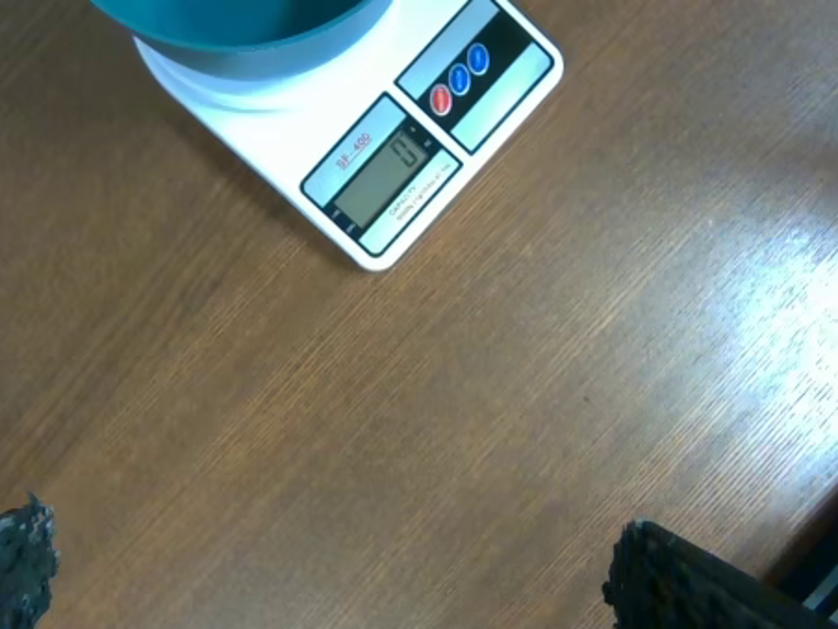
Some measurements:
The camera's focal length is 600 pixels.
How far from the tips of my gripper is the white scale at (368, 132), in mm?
My estimate: 254 millimetres.

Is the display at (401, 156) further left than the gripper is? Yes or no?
no

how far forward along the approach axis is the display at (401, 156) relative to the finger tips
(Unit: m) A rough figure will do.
The display at (401, 156) is 0.25 metres ahead.

